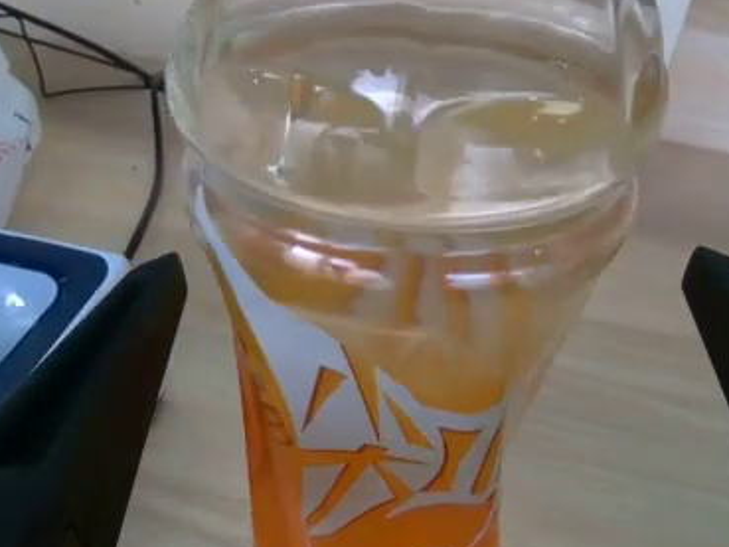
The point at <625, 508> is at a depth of 22 cm.
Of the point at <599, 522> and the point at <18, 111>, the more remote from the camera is the point at <18, 111>.
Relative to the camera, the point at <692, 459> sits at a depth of 24 cm.
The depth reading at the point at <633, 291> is 32 cm.
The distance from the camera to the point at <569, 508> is 22 cm.
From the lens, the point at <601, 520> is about 22 cm away.
